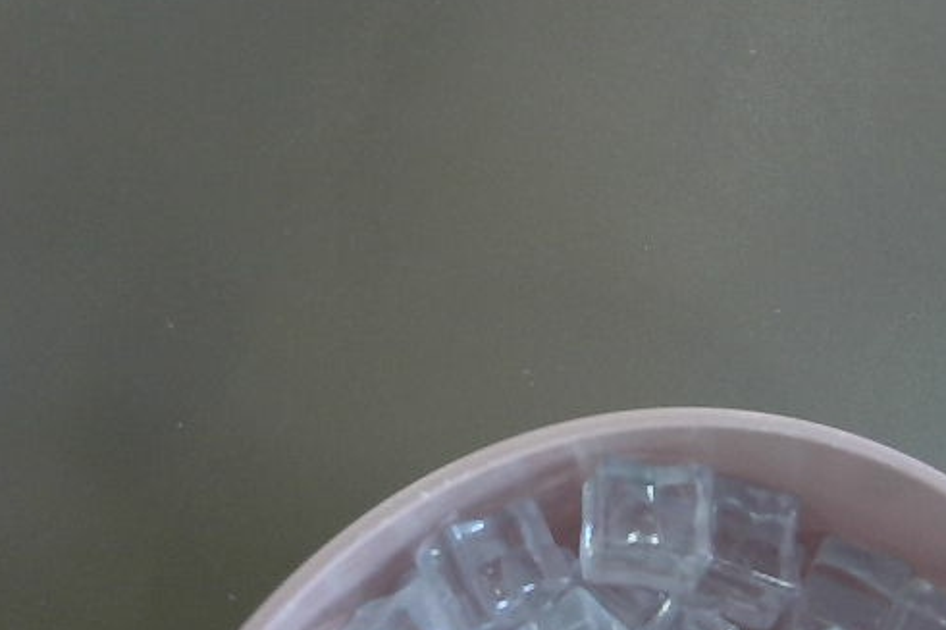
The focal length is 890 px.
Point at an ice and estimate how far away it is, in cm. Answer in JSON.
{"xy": [642, 511], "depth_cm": 18.3}
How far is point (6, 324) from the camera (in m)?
0.242
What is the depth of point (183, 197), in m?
0.255
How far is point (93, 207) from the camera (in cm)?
25.1
